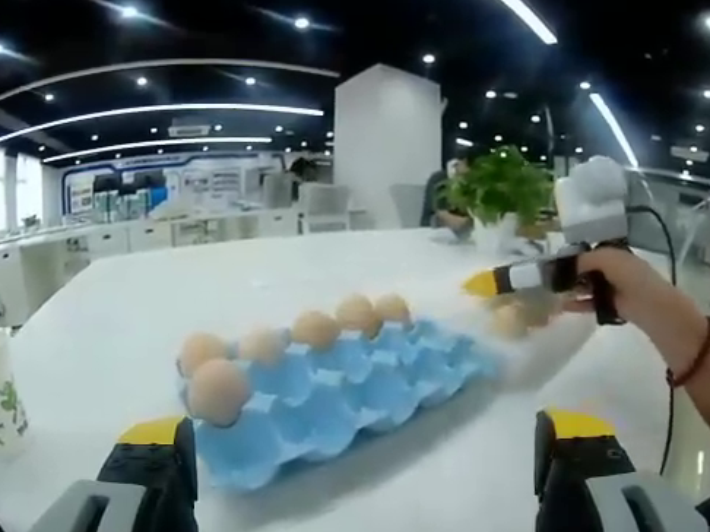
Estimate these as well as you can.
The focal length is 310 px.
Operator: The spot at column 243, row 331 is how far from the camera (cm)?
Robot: Around 35.4 centimetres.
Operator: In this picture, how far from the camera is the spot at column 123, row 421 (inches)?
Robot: Around 6.7 inches.
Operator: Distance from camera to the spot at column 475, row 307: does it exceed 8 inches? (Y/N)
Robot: Y.
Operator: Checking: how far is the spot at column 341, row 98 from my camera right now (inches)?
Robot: Around 155.4 inches.
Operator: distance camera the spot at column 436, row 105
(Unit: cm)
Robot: Around 372.9 centimetres.
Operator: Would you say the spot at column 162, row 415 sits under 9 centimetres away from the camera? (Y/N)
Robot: N.
